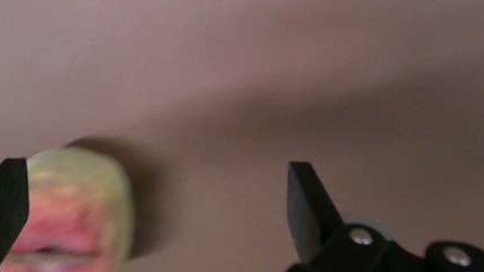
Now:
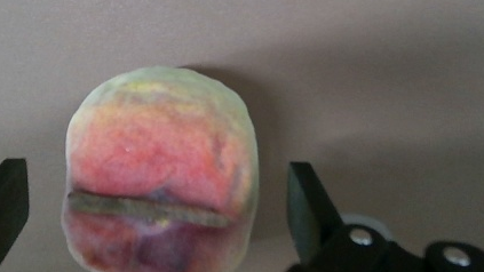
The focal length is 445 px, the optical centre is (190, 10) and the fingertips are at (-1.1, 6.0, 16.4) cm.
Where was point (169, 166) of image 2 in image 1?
[55, 229]
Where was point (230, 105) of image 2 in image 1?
[101, 178]
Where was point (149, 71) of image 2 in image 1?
[45, 157]
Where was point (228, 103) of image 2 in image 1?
[99, 177]
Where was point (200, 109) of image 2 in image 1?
[75, 187]
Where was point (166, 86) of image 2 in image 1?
[54, 172]
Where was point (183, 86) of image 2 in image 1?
[66, 170]
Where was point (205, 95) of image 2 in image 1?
[80, 175]
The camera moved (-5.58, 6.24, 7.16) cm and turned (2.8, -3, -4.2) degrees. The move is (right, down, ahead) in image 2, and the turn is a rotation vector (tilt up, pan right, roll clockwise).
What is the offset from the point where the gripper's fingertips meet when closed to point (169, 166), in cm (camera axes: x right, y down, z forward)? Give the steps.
Match in image 1: (55, 229)
Lens distortion: small
Without the rotation = (55, 229) rotated by (-2.8, 3, 4.2) degrees = (61, 243)
Shift in x = 61 - 169 = -108 px
Pixels from centre = 61 - 190 = -129 px
Depth = (focal length × move right - pixels from centre × move ahead) / shift = (445 × (-5.58) - (-129) × 7.16) / (-108) = (-2483.1 - (-923.64)) / (-108) = -1559.46 / (-108) = 14.4 cm
Right of the camera = (x - centre x) × depth / focal length = (169 - 190) × 14.4 / 445 = -0.7 cm
Down from the camera = (y - centre y) × depth / focal length = (166 - 10) × 14.4 / 445 = 5.0 cm
Offset = (right, down, depth) - fingertips = (-0.7, 5.0, 14.4) - (-1.1, 6.0, 16.4) = (0.4, -1.0, -2.0) cm
Between the fingers? maybe
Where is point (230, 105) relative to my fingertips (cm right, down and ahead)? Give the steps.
Match in image 1: (101, 178)
Lens distortion: small
Without the rotation = (101, 178) rotated by (-2.8, 3, 4.2) degrees = (111, 195)
Shift in x = 111 - 230 = -119 px
Pixels from centre = 111 - 190 = -79 px
Depth = (focal length × move right - pixels from centre × move ahead) / shift = (445 × (-5.58) - (-79) × 7.16) / (-119) = (-2483.1 - (-565.64)) / (-119) = -1917.46 / (-119) = 16.1 cm
Right of the camera = (x - centre x) × depth / focal length = (230 - 190) × 16.1 / 445 = 1.4 cm
Down from the camera = (y - centre y) × depth / focal length = (105 - 10) × 16.1 / 445 = 3.4 cm
Offset = (right, down, depth) - fingertips = (1.4, 3.4, 16.1) - (-1.1, 6.0, 16.4) = (2.5, -2.6, -0.3) cm
Between the fingers? no
